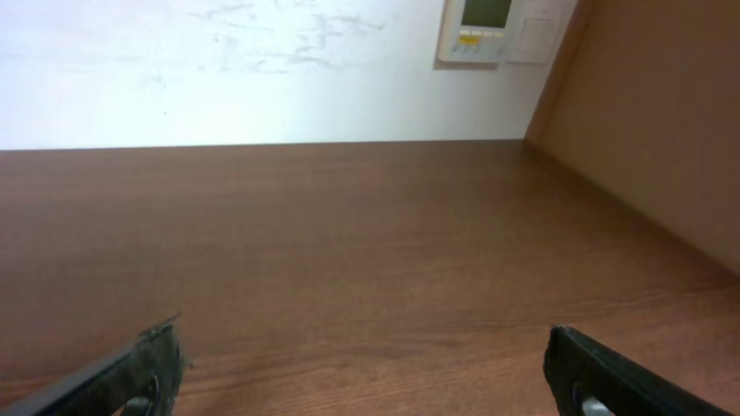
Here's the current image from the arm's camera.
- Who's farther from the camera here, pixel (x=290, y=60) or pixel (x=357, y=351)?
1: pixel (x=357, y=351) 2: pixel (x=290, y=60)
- 2
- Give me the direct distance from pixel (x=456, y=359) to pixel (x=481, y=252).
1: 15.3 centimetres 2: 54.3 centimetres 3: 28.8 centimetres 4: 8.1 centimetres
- 1
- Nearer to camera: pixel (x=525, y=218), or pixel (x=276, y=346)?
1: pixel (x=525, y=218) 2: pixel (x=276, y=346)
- 2
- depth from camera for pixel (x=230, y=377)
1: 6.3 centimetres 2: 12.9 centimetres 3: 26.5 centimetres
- 3
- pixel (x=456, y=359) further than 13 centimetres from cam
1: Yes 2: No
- 1
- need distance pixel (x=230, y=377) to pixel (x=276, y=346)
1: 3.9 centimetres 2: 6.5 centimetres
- 1
